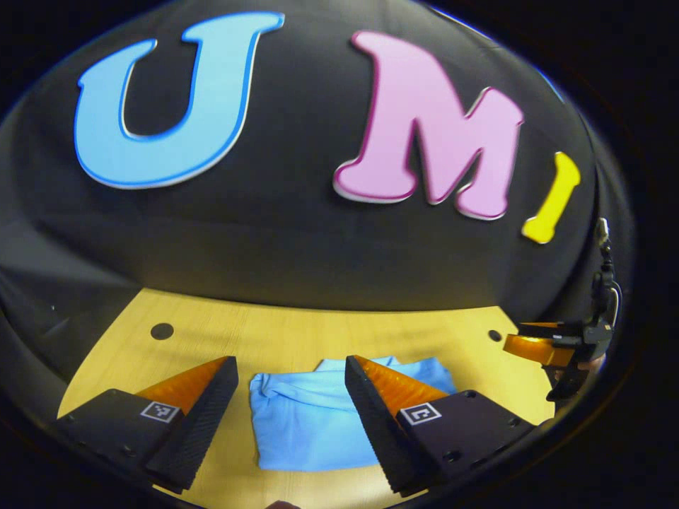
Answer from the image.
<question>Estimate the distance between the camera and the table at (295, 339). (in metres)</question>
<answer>0.415</answer>
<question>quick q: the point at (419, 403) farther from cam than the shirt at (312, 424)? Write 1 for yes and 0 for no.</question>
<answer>0</answer>
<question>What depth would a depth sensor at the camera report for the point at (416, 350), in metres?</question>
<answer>0.438</answer>
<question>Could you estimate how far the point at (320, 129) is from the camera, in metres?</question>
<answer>0.223</answer>
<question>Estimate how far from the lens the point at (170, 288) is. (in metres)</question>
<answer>0.363</answer>
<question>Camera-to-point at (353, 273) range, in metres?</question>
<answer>0.381</answer>
